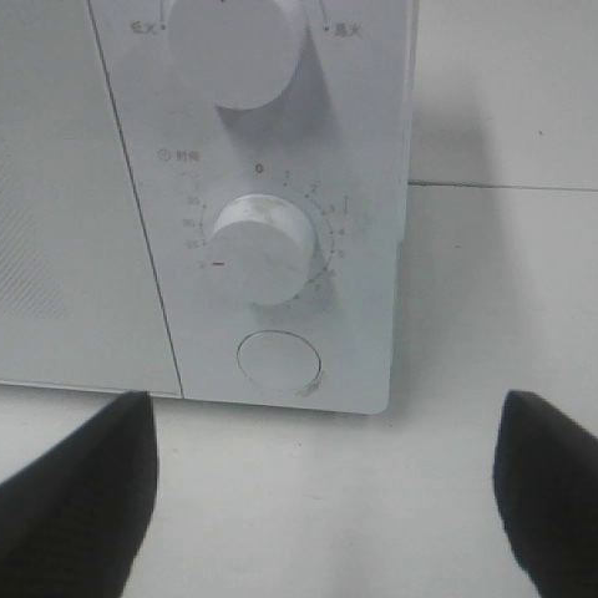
Is the round button @ (x=279, y=361) rightward of where the gripper currently is? Return a boolean. Answer: False
From the camera, how far is the round button @ (x=279, y=361), in centimetres? Tell me briefly. Answer: Somewhere near 26.3cm.
